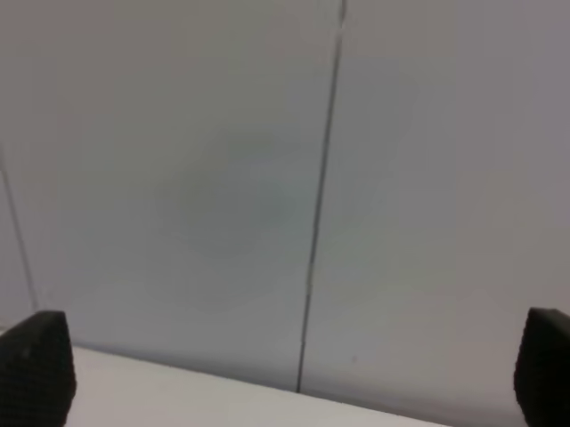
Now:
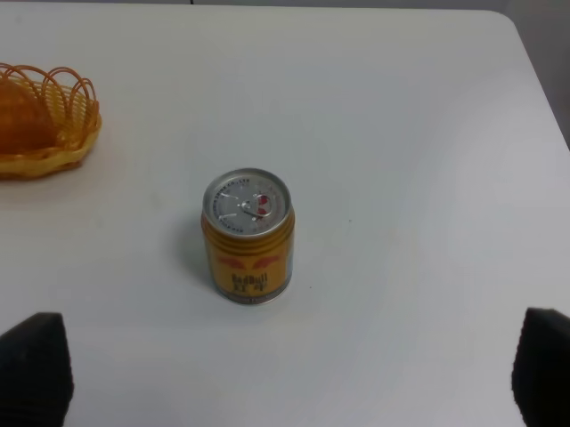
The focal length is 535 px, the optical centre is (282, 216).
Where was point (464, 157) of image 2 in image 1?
out of view
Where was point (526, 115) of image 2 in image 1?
out of view
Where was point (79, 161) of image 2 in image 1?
out of view
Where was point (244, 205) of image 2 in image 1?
out of view
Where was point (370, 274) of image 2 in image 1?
out of view
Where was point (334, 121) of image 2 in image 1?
out of view
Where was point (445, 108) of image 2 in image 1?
out of view
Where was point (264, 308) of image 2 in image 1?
out of view
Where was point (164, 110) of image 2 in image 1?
out of view
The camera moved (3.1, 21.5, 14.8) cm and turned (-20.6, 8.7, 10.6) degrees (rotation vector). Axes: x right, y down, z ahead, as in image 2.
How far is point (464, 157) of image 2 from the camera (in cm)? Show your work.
Same point in image 1: out of view, so can't triangulate
Depth by eye ≈ 50.7 cm
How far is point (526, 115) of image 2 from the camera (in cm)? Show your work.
Same point in image 1: out of view, so can't triangulate
Depth by eye ≈ 54.5 cm
